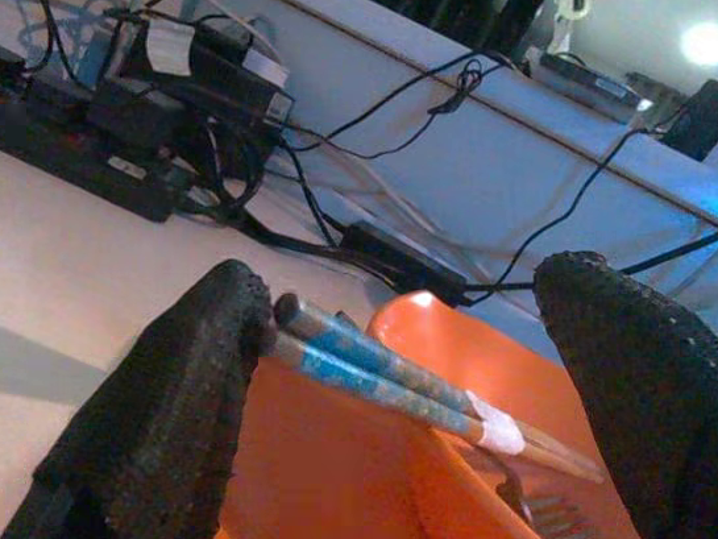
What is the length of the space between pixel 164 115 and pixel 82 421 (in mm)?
322

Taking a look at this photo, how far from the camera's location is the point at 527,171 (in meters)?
0.519

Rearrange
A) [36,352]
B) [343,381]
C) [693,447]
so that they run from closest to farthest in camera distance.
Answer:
[693,447] < [343,381] < [36,352]

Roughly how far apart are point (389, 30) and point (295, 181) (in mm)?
186

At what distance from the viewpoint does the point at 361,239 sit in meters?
0.527

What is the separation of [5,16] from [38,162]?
0.244 metres

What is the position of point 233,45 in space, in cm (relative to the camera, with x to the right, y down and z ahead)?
(-12.8, -22.8, 53.8)

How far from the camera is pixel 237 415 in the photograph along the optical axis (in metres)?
0.085

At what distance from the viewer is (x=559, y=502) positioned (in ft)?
0.806

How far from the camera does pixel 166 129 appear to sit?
14.29 inches

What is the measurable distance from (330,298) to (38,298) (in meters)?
0.215

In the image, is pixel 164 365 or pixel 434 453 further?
pixel 434 453

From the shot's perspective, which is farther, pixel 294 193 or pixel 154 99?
pixel 294 193

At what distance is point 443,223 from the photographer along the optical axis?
55.8 cm

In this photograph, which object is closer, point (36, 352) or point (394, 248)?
point (36, 352)

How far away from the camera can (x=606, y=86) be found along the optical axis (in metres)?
0.446

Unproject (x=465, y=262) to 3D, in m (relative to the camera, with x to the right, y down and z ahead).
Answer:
(0.111, -0.007, 0.556)

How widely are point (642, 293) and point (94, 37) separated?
0.639m

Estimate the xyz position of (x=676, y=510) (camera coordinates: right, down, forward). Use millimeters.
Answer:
(39, 30, 66)

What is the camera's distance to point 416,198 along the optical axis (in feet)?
1.857

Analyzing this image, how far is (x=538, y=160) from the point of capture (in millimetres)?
513

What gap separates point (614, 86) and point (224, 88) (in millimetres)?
355

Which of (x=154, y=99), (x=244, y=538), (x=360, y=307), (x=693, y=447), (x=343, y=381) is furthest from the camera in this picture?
(x=360, y=307)
